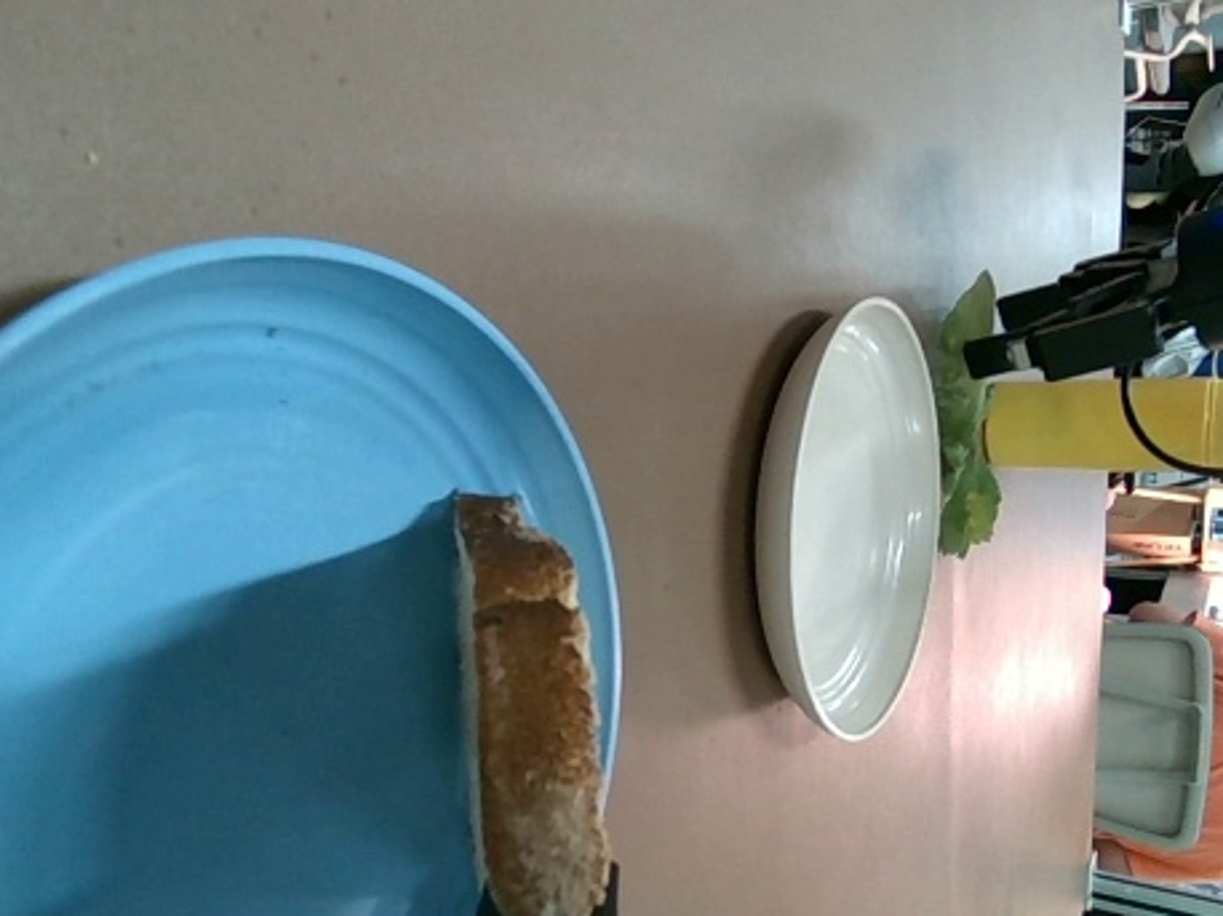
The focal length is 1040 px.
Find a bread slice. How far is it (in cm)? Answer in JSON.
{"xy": [532, 714], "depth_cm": 14.6}
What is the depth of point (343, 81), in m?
0.227
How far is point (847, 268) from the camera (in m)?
0.495
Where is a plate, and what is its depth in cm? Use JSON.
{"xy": [116, 775], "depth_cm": 17.6}
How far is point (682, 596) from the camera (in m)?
0.370
